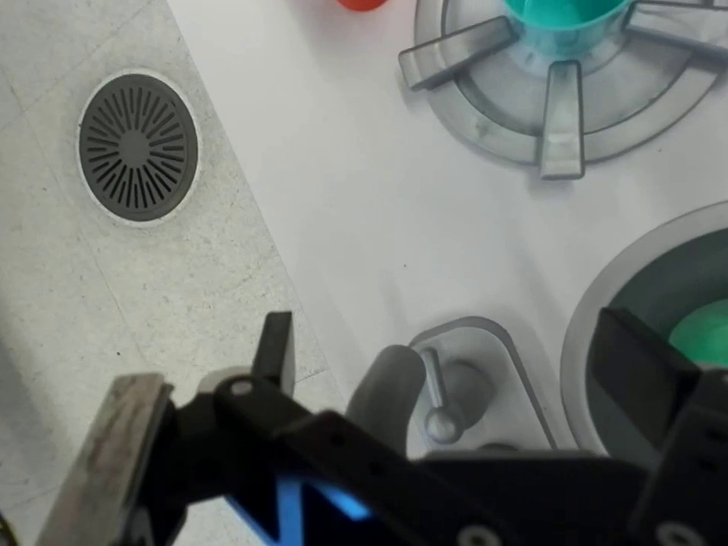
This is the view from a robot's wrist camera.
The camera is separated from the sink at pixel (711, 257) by 11 in.
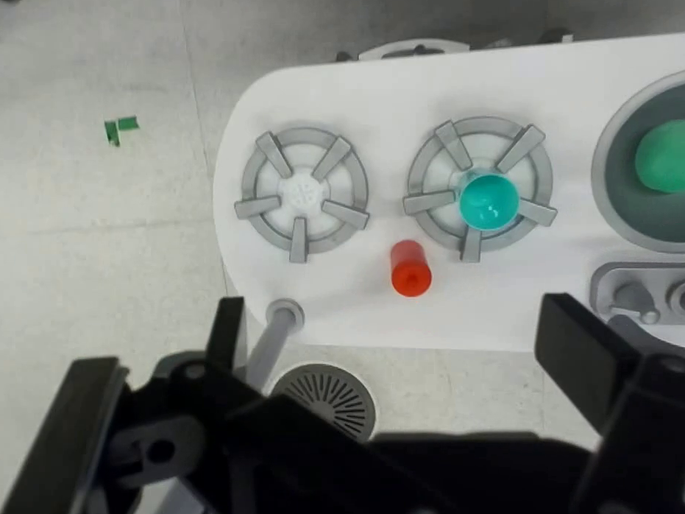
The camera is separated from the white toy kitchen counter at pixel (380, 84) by 22 in.
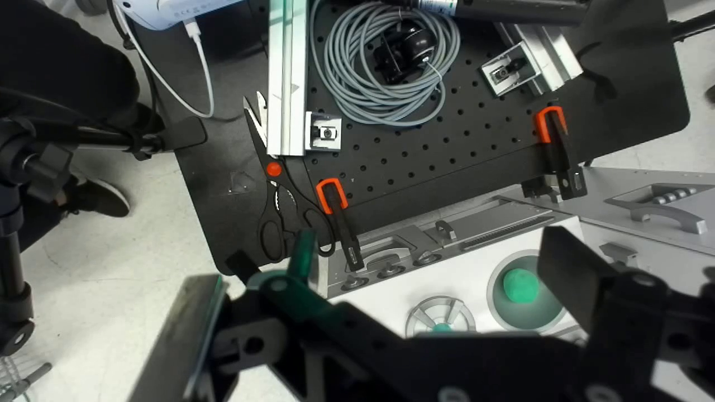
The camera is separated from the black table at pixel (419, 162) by 27 in.
